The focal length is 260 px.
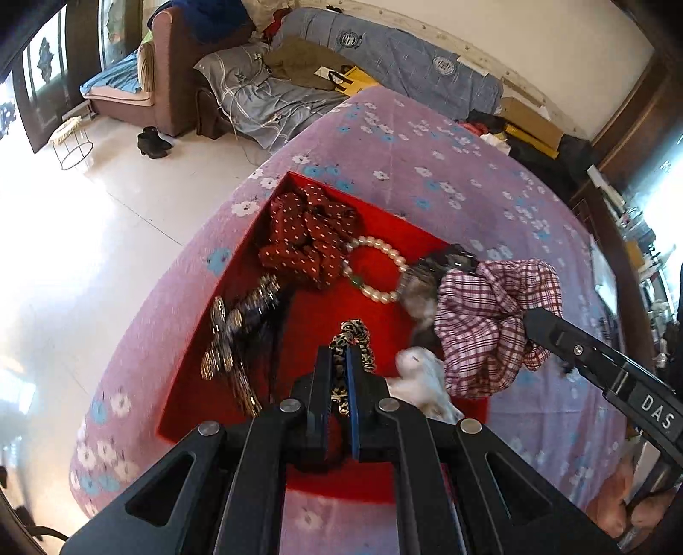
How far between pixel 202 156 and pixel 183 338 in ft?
4.96

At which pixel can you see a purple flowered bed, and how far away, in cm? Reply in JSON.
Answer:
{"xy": [427, 171], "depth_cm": 36.1}

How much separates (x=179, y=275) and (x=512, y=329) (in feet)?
0.80

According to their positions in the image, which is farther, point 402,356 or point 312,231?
point 312,231

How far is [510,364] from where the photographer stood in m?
0.12

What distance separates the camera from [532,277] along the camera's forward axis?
12.7 cm

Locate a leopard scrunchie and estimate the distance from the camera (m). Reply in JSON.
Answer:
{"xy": [351, 333], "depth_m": 0.131}

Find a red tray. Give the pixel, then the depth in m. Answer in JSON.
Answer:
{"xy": [299, 337], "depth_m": 0.195}

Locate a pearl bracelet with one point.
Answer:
[375,269]

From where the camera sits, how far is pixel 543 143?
2.810 ft

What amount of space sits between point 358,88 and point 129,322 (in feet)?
5.04

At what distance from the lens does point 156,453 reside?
0.413 ft

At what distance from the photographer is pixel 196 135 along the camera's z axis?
1.33 metres

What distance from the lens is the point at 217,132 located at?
4.309 ft

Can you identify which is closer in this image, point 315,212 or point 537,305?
point 537,305

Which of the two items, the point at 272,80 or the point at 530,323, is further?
the point at 272,80

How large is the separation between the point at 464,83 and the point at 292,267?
156.0 cm

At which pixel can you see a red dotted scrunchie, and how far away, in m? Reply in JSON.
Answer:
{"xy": [307, 238], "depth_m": 0.206}

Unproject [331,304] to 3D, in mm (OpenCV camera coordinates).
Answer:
(-7, 16, 215)

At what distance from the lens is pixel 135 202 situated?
1028mm

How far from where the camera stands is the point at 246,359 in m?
0.14

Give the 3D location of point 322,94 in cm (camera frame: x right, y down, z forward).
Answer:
(-8.6, -96.6, 107.0)
